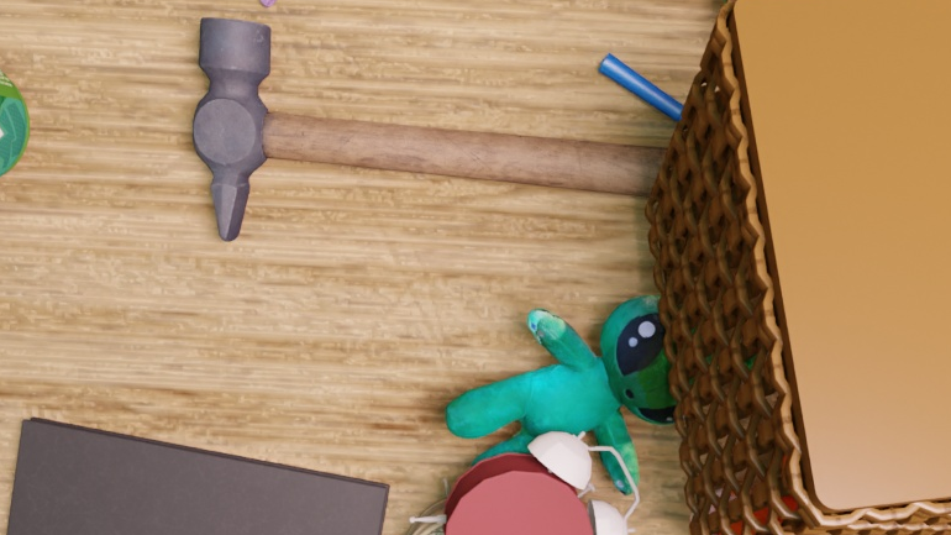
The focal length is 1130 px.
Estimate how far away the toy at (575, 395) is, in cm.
68.2
